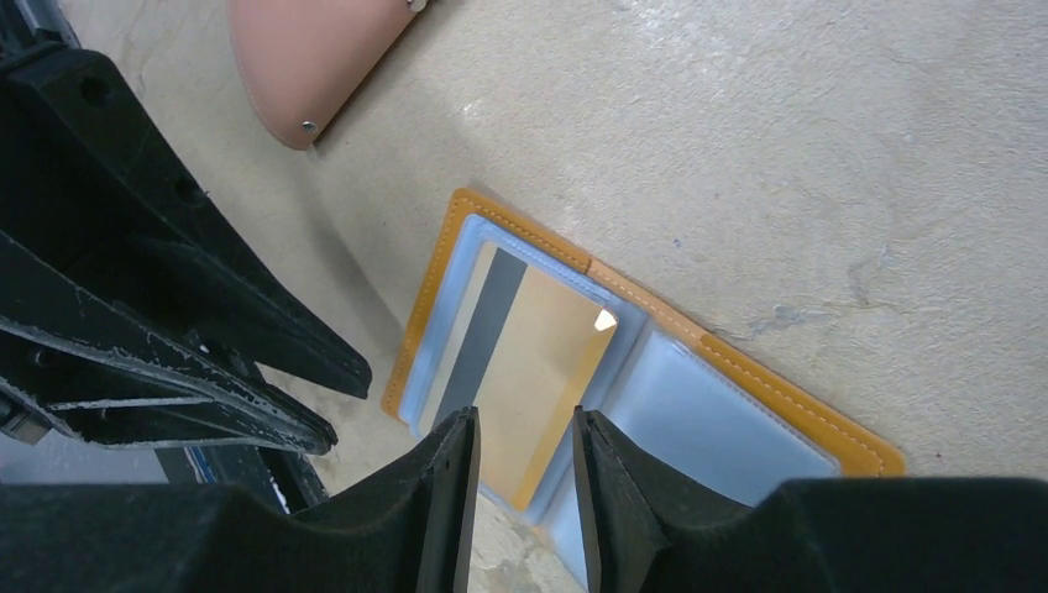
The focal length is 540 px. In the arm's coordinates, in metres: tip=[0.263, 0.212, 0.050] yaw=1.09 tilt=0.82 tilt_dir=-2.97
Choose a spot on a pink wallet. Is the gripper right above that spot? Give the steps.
Pink wallet: at (310, 43)
Going straight down, the gripper lands at: (595, 395)
Offset right in the image ≈ -0.110 m
Offset up in the image ≈ 0.129 m
Image right, in the arm's axes = (cos(yaw), sin(yaw)) = (cos(1.09), sin(1.09)) = (0.462, 0.887)
Image up, in the arm's axes = (-sin(yaw), cos(yaw)) = (-0.887, 0.462)
Move = offset right · image right + offset up · image up = -0.110 · (0.462, 0.887) + 0.129 · (-0.887, 0.462) = (-0.165, -0.038) m
Target = tip + move = (0.263, 0.212) + (-0.165, -0.038) = (0.098, 0.174) m
Distance to move = √((-0.165)² + (-0.038)²) = 0.169 m
Lined up (within 0.02 m)? 0.169 ≥ 0.02, so no
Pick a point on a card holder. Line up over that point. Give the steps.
Card holder: at (540, 336)
Going straight down, the gripper lands at: (595, 395)
Offset right in the image ≈ -0.014 m
Offset up in the image ≈ 0.021 m
Image right, in the arm's axes = (cos(yaw), sin(yaw)) = (cos(1.09), sin(1.09)) = (0.462, 0.887)
Image up, in the arm's axes = (-sin(yaw), cos(yaw)) = (-0.887, 0.462)
Move = offset right · image right + offset up · image up = -0.014 · (0.462, 0.887) + 0.021 · (-0.887, 0.462) = (-0.025, -0.003) m
Target = tip + move = (0.263, 0.212) + (-0.025, -0.003) = (0.238, 0.209) m
Distance to move = √((-0.025)² + (-0.003)²) = 0.025 m
Lined up already (within 0.02 m)? 0.025 ≥ 0.02, so no
